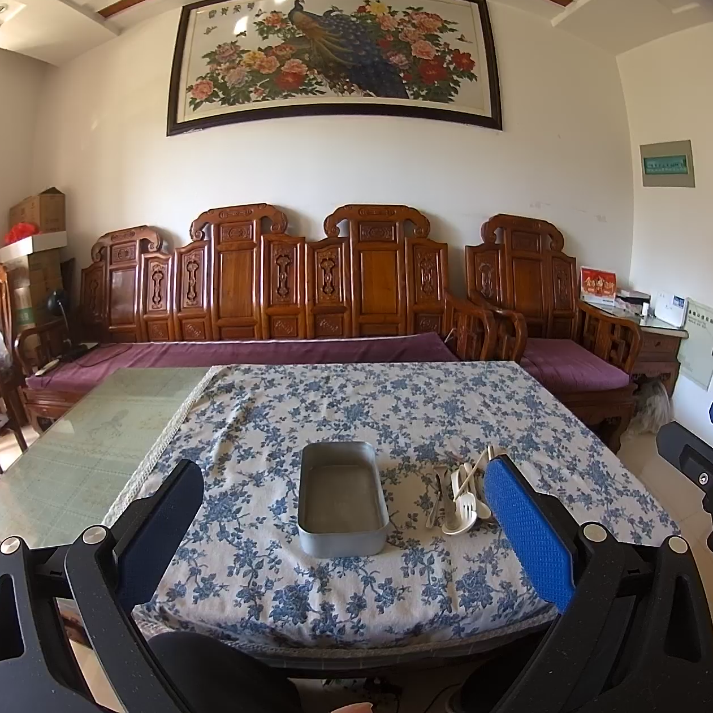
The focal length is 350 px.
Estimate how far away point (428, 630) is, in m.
0.33
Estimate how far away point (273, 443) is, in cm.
68.3
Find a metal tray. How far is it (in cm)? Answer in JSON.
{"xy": [342, 512], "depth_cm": 50.6}
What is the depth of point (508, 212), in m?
1.61
